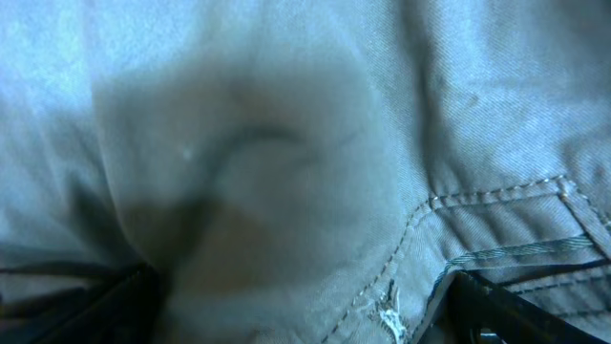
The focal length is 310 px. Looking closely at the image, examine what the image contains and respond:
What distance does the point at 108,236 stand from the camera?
0.092m

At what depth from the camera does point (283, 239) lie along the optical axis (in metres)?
0.089

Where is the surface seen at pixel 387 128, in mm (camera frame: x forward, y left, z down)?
(94, -24, -13)

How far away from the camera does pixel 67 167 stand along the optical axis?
9.0 cm

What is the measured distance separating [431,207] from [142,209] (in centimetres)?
8.4

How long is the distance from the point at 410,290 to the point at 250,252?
47 mm

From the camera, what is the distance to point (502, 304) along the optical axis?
0.238 feet

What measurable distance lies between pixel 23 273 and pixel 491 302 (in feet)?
0.415

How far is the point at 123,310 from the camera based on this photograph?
79 millimetres

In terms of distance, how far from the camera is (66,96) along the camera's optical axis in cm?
9.0

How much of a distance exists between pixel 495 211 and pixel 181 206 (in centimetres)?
8.9

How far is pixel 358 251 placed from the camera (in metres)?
0.090

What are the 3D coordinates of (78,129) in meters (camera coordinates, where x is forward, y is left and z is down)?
(0.091, 0.068, -0.013)

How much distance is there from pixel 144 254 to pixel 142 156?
0.094 feet

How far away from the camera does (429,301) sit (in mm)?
89

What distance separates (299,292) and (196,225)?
0.117ft

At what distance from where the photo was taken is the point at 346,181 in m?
0.091

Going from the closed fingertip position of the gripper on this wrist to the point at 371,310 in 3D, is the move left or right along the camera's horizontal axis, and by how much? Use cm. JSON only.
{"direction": "right", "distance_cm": 1.9}

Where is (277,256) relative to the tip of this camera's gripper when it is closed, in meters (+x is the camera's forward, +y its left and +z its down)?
(-0.006, 0.008, -0.010)

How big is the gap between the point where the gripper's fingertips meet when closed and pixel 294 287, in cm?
0.8

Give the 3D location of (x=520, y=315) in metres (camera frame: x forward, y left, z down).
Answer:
(0.067, -0.046, 0.031)
